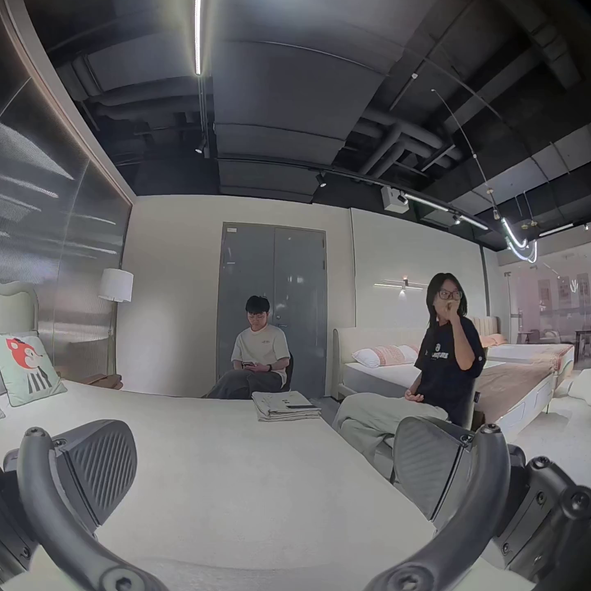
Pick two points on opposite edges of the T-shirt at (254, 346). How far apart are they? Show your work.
True span ≈ 46.0 cm
Endpoints: (233, 350), (286, 341)
Apparent span = √((286 − 233)² + (350 − 341)²) = 54 px
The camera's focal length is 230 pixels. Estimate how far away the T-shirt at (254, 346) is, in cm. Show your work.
Depth = focal length × true span ÷ apparent span = 230 × 46.0 ÷ 54 = 195.9 cm
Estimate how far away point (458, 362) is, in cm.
80.8
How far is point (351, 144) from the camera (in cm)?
292.6
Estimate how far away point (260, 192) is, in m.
2.982
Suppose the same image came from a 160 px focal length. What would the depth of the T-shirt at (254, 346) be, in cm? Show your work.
Depth = focal length × true span ÷ apparent span = 160 × 46.0 ÷ 54 = 136.3 cm
